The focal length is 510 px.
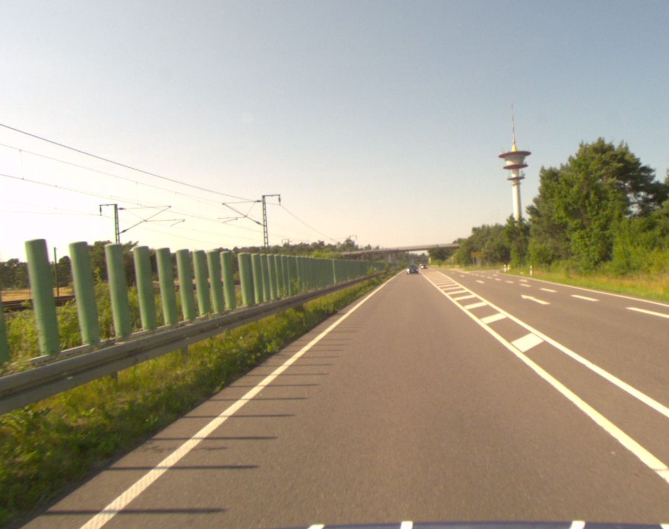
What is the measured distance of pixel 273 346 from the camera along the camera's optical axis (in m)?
10.7

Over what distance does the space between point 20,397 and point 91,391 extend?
3.33 ft

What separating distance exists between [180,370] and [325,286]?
46.2ft

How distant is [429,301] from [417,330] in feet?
30.0

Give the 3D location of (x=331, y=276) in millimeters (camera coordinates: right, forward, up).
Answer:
(38, 23598, -556)

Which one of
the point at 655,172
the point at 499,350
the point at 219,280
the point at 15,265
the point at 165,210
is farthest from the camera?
the point at 655,172

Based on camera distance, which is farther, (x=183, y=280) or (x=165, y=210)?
(x=165, y=210)

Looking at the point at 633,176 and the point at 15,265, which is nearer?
the point at 15,265

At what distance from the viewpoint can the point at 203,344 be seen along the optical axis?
8.60 m

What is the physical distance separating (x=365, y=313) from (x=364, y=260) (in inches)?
911

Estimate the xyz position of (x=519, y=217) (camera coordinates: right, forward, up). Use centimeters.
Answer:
(2813, 7293, 697)

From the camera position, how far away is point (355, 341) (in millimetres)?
10922

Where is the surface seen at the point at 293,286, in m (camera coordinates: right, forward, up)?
(-1.14, 16.16, -0.69)

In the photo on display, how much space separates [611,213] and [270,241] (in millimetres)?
28098

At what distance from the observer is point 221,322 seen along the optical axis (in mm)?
10580

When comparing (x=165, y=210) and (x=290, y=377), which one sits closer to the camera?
(x=290, y=377)

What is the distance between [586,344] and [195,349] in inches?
282

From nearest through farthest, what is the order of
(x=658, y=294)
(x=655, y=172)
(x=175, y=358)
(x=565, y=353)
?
(x=175, y=358), (x=565, y=353), (x=658, y=294), (x=655, y=172)

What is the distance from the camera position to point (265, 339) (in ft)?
36.6

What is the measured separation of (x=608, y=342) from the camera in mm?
9356

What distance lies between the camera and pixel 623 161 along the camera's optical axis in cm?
5628

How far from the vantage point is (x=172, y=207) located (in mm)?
47782

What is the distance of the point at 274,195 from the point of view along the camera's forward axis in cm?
4612
